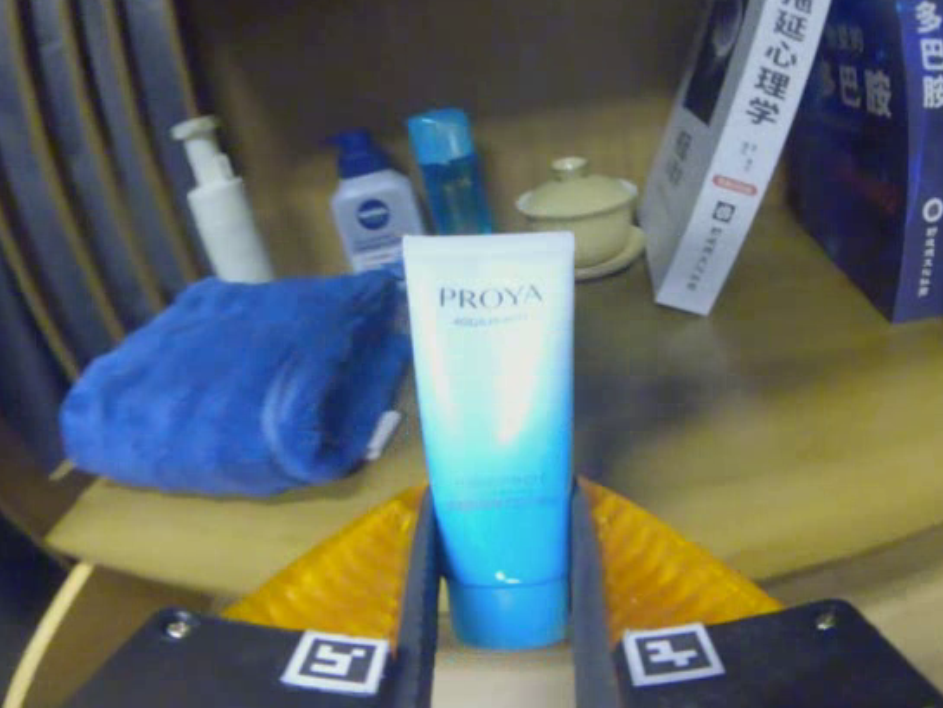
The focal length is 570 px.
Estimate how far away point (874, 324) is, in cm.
25.7
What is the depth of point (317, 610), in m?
0.08
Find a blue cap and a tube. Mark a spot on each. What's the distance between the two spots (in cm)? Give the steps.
Blue cap: pixel (511, 617), depth ~ 10.5 cm
Tube: pixel (487, 279), depth ~ 11.4 cm
Offset in the image plane ~ 8.7 cm
Depth offset = 11.4 - 10.5 = 0.9 cm
Straight-line distance = sqrt(offset in the image plane**2 + depth offset**2) = sqrt(8.7**2 + 0.9**2) = 8.7 cm
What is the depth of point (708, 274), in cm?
29.5
